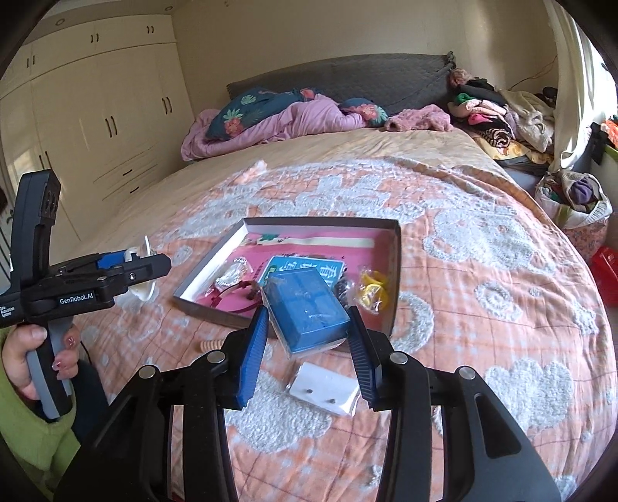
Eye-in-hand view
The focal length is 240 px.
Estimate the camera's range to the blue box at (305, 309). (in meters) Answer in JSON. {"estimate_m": 0.108}
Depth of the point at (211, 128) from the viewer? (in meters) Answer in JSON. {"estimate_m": 1.398}
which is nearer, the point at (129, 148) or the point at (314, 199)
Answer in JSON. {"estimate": "point at (314, 199)"}
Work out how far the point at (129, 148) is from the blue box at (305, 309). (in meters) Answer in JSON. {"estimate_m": 2.685}
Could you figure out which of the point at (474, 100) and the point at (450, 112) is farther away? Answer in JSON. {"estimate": "point at (450, 112)"}
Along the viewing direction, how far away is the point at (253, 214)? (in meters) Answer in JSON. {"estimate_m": 0.556}
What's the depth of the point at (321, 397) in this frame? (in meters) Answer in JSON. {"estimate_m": 0.208}
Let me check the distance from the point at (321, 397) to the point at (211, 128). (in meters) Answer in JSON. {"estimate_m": 1.710}
